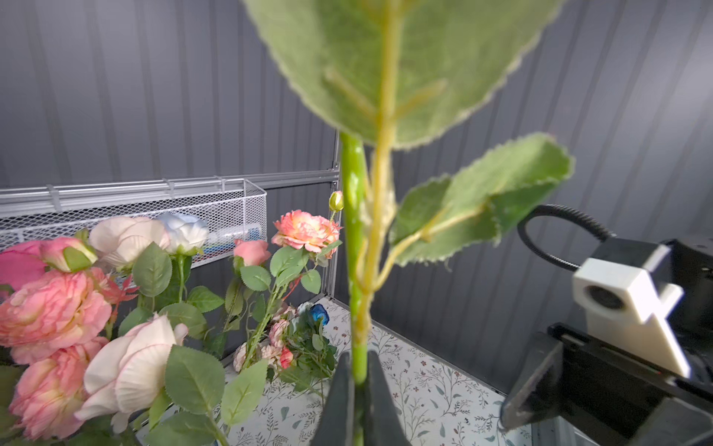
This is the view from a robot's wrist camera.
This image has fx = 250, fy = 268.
Q1. I'm trying to tell which is farther from the camera, the spot at pixel (218, 238) or the spot at pixel (85, 190).
A1. spot at pixel (218, 238)

Q2. From this vantage point, how far off is the spot at pixel (549, 45) (cm)? No need to be exact. Digits only.
A2. 54

Q3. how far the spot at pixel (201, 227) from the spot at pixel (61, 276)
(in cm) No need to be exact. Digits only.
A3. 15

